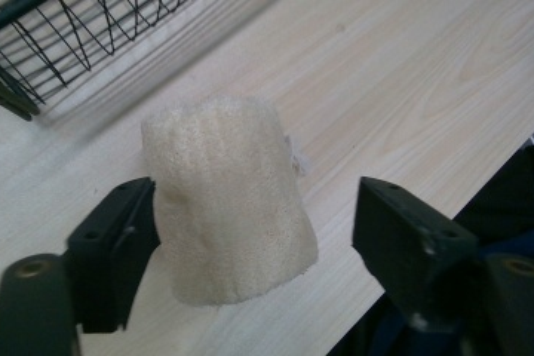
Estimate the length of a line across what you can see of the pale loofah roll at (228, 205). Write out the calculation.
Real size ≈ 7.0 cm
Edge pixels: (202, 104), (252, 295)
Size in pixels = √((252 - 202)² + (295 - 104)²) = 197 px
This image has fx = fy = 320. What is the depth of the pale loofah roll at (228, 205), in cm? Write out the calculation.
Depth = focal length · real size / size in pixels = 320 · 7.0 / 197 = 11.4 cm
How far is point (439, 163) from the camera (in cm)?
22.0
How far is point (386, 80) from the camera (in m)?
0.208
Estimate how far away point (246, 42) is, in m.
0.182
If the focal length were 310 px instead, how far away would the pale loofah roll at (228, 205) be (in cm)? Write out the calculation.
Depth = focal length · real size / size in pixels = 310 · 7.0 / 197 = 11.0 cm
